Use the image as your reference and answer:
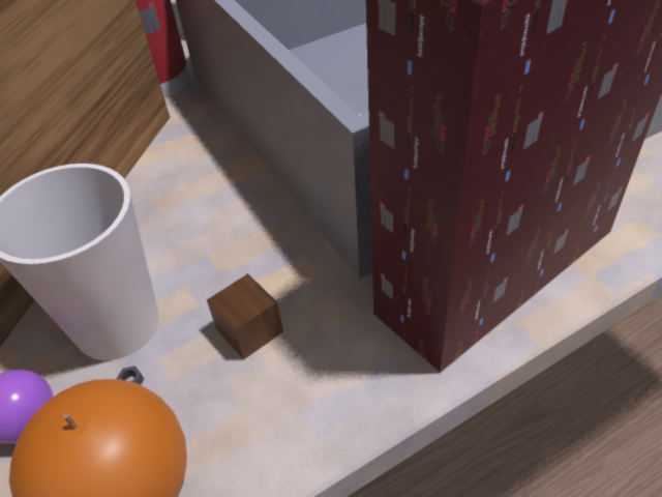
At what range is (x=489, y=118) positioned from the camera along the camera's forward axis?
248 millimetres

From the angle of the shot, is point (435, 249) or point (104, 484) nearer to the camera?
point (104, 484)

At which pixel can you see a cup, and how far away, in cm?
[88, 276], 32.6 cm

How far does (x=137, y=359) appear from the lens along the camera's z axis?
39.0cm

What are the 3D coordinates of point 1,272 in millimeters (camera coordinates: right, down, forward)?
(-205, 15, 394)

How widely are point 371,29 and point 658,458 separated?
100.8cm

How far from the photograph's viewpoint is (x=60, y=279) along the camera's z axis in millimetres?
320

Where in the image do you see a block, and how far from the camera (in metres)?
[245, 316], 0.369 metres

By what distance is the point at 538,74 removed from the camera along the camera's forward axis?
25.4 cm

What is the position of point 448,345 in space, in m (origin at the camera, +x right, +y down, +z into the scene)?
(0.066, 0.054, 0.353)

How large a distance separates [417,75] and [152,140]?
348mm

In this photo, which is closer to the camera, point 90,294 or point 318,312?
point 90,294

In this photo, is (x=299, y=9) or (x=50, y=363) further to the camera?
(x=299, y=9)

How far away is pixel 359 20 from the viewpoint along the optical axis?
647 millimetres

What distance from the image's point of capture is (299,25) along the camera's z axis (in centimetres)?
61.5

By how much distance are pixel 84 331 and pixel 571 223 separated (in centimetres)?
29.1

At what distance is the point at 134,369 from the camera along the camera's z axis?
0.377 metres

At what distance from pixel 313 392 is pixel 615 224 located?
0.244 m

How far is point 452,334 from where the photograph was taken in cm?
34.9
